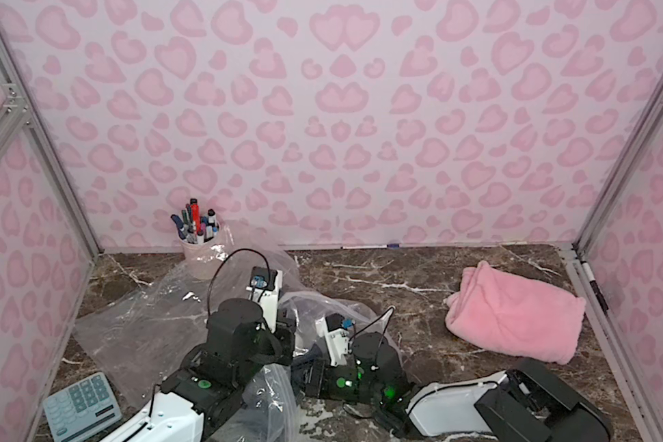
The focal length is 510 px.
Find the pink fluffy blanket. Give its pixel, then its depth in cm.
(503, 312), 106.2 cm
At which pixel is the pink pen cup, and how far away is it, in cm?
(204, 259), 109.3 cm
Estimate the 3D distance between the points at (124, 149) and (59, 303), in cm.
37.3
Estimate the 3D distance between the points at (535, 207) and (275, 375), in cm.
76.7
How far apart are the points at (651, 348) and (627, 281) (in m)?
0.158
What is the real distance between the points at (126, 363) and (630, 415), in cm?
98.0
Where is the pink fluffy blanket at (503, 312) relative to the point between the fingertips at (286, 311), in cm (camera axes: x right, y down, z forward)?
44.0, 1.0, 22.1
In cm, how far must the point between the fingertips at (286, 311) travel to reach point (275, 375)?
10.6
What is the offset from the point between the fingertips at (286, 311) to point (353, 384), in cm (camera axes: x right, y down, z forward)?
10.9, 11.6, -2.0
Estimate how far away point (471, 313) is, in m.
1.044
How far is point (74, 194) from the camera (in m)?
1.133
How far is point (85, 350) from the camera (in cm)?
104.7
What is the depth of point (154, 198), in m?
1.162
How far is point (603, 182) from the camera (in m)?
1.134
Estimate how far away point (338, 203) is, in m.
1.181
